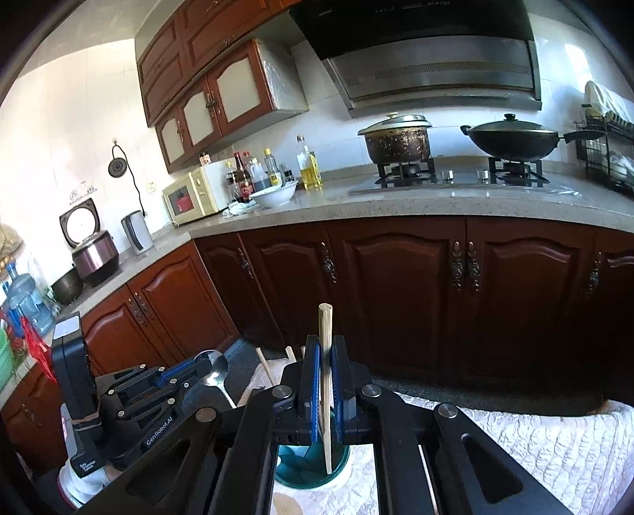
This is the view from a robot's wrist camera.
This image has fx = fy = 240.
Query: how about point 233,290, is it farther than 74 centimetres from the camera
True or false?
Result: true
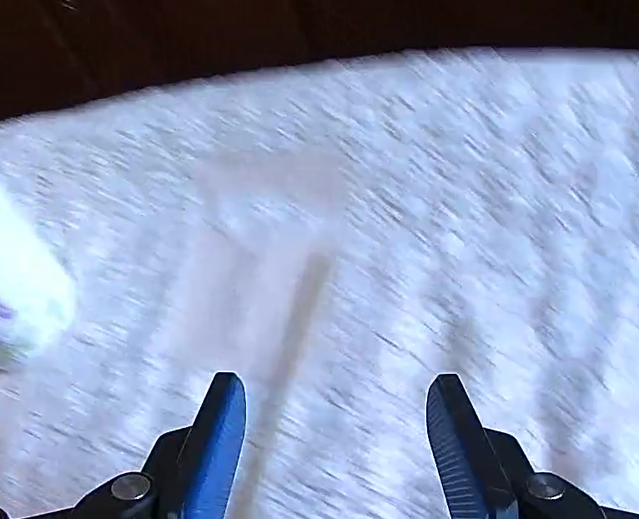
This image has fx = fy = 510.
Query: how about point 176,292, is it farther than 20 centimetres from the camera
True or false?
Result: true
